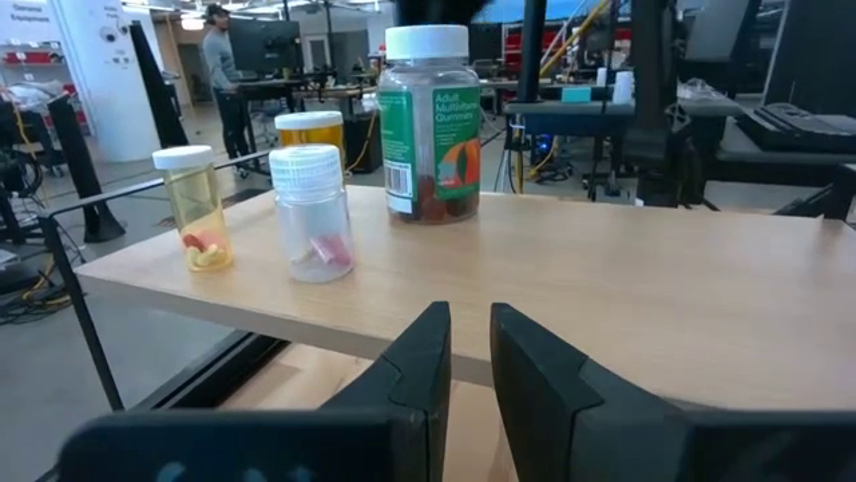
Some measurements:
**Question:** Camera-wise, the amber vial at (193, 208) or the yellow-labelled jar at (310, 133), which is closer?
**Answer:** the amber vial

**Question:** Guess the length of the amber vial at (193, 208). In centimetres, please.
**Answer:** 6 centimeters

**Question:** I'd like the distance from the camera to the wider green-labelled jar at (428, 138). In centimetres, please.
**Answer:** 25 centimeters

